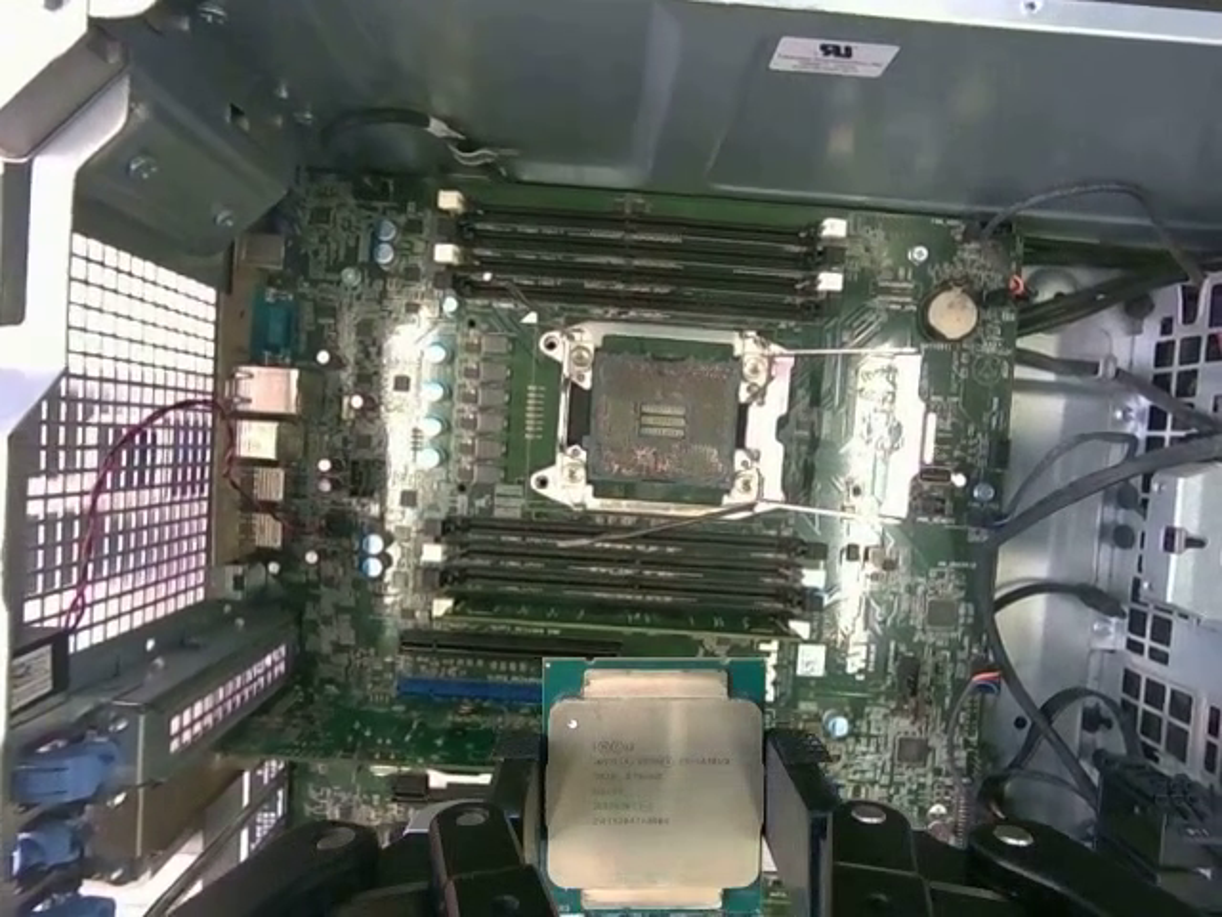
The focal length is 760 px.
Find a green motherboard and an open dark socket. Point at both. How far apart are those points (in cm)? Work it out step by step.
Green motherboard: pixel (879, 575), depth ≈ 31.3 cm
Open dark socket: pixel (663, 419), depth ≈ 30.6 cm
Gap across the image ≈ 11.1 cm
Depth gap = 31.3 - 30.6 = 0.7 cm
Distance = √(gap across the image² + depth gap²) = √(11.1² + 0.7²) = 11.1 cm
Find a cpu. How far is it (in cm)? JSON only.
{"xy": [650, 788], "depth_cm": 14.5}
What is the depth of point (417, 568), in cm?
30.8
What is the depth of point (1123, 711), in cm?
31.5
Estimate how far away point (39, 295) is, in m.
0.169
